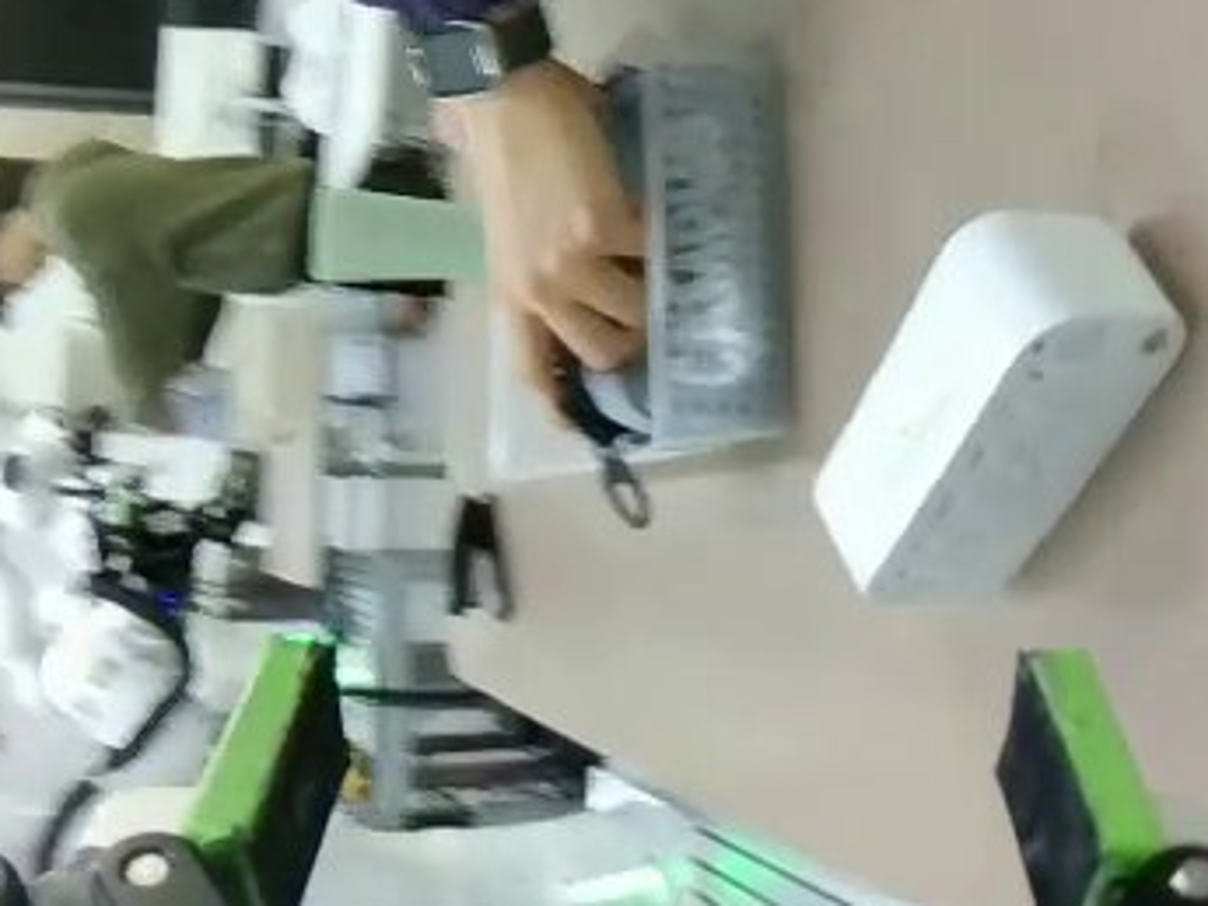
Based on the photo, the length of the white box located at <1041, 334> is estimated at 139 mm.
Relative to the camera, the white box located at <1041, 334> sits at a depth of 331 mm.
